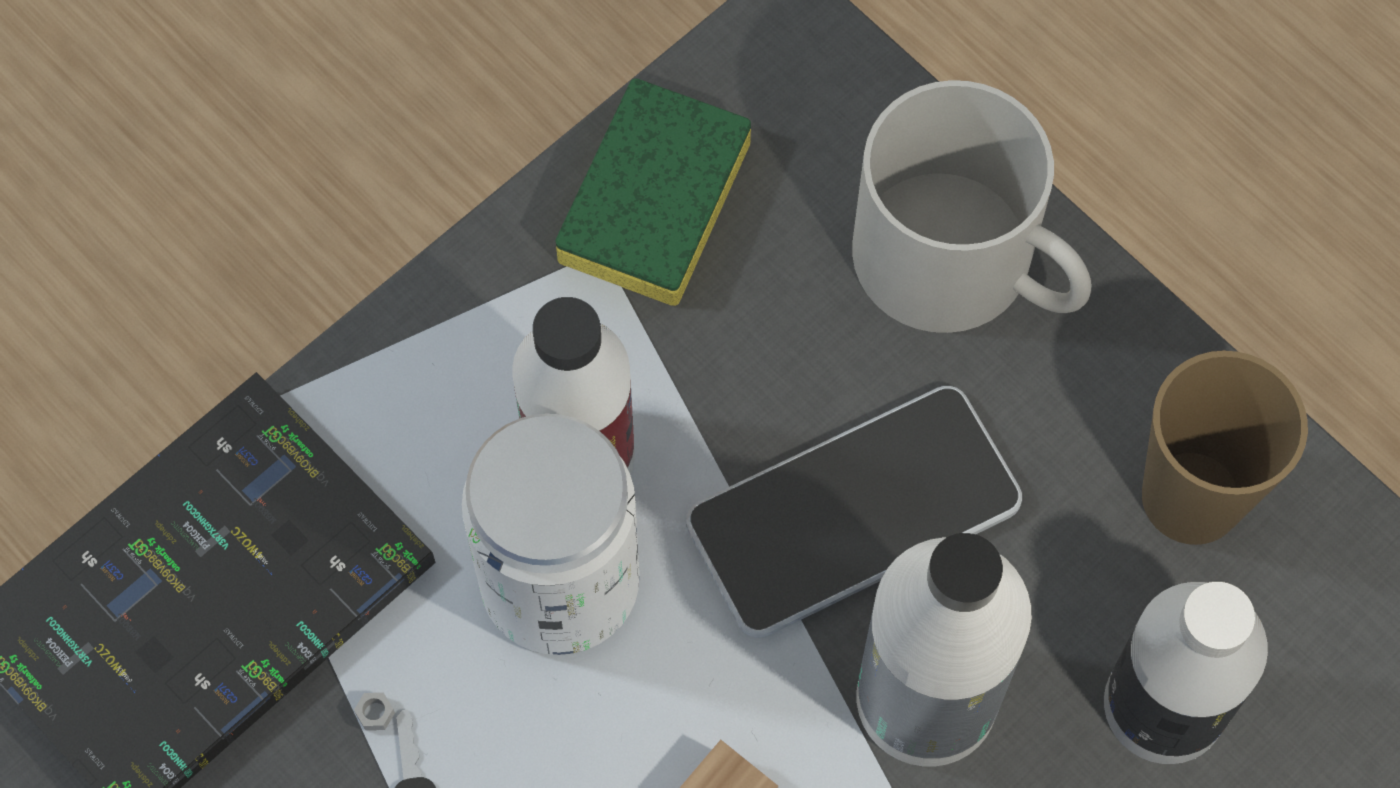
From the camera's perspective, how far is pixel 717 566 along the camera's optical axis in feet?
4.19

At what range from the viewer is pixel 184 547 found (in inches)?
50.11

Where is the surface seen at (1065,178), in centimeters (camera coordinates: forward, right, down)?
(207.9, 28.6, -16.9)

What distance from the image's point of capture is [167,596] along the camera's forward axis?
4.145 ft

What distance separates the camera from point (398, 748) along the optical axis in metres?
1.25

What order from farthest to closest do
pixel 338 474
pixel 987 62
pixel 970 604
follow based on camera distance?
pixel 987 62 > pixel 338 474 > pixel 970 604

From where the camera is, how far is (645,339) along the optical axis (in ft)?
4.37

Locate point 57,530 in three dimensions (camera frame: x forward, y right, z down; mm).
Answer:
(1966, -476, 101)

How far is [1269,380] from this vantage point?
4.017 feet

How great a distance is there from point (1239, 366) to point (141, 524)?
526mm

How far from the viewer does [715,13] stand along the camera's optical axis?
55.29 inches

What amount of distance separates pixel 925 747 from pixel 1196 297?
2.948ft

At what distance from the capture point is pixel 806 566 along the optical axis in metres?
1.28

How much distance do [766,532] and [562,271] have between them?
0.576 feet

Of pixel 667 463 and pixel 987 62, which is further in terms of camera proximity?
pixel 987 62

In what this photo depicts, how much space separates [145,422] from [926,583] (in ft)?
3.38

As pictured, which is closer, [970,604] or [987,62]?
[970,604]
